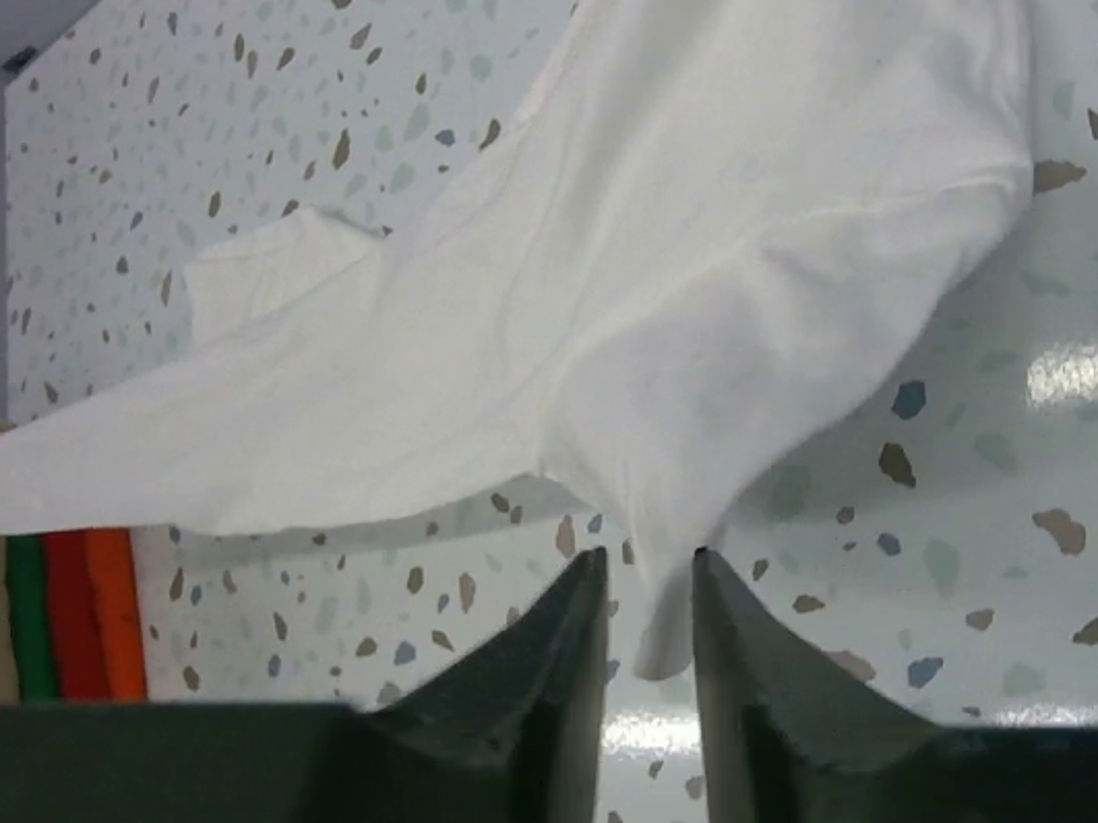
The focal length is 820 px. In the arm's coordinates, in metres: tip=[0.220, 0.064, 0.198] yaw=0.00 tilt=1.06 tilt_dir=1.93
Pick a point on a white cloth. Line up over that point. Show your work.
White cloth: pixel (766, 149)
Where the gripper would land: (920, 543)
Offset right in the picture: about -0.047 m
Offset up in the picture: about 0.153 m
Picture right, in the arm's axes = (cos(yaw), sin(yaw)) = (cos(0.00), sin(0.00)) = (1.000, 0.000)
Picture up, in the arm's axes = (-sin(yaw), cos(yaw)) = (0.000, 1.000)
Move = offset right * picture right + offset up * picture up = -0.047 * (1.000, 0.000) + 0.153 * (0.000, 1.000) = (-0.047, 0.153) m
Target = tip + move = (0.220, 0.064) + (-0.047, 0.153) = (0.173, 0.217) m
Distance to move = sqrt((-0.047)^2 + 0.153^2) = 0.160 m
Lined up to begin with (within 0.02 m)? 0.160 >= 0.02, so no
